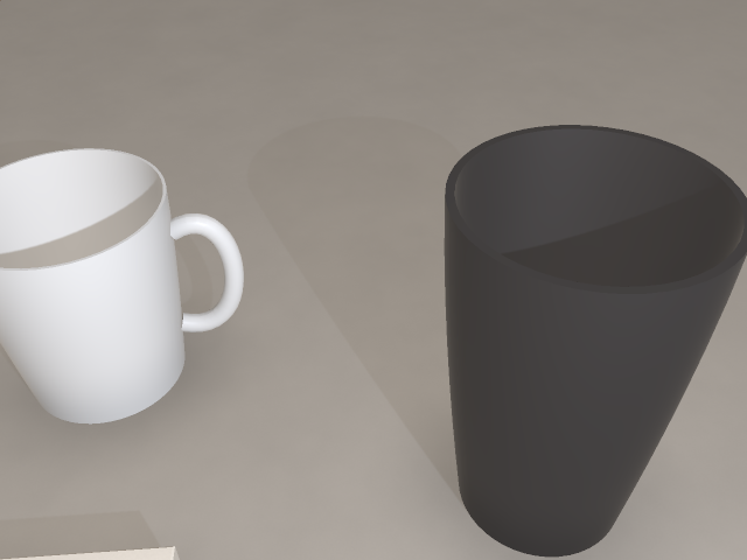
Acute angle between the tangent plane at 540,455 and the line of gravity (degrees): 5
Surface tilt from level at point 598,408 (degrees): 86
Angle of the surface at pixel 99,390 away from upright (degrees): 6
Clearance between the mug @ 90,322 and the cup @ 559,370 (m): 0.121
